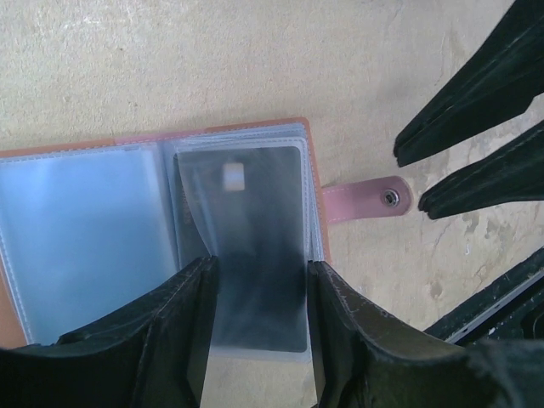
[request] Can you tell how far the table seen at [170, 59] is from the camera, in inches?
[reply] 6.6 in.
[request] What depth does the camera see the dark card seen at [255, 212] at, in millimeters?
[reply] 145 mm.
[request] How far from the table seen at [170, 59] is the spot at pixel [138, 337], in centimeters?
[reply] 13.3 cm.
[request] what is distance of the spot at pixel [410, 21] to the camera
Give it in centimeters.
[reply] 24.1 cm.
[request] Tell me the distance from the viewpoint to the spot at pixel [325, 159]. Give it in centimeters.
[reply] 21.1 cm.
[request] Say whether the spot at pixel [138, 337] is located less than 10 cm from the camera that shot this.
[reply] Yep.
